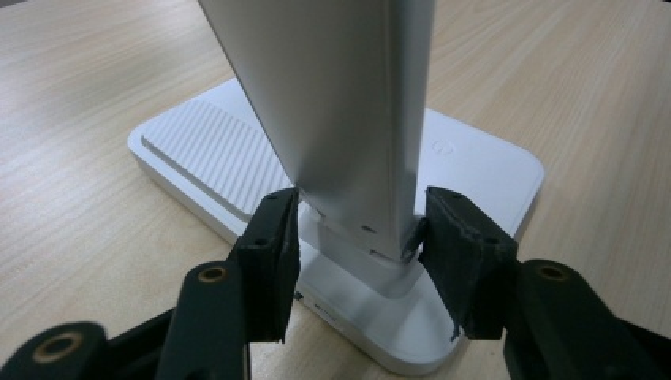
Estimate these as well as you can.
1. Along the viewing direction, how far away is the spot at pixel (35, 30) (millimetres)? Digits only.
284
2. i need the depth for the spot at pixel (584, 60)
Answer in millimetres. Digits only.
252
3. Need depth of the spot at pixel (472, 168) from the camera. Answer in millimetres. Digits only.
159
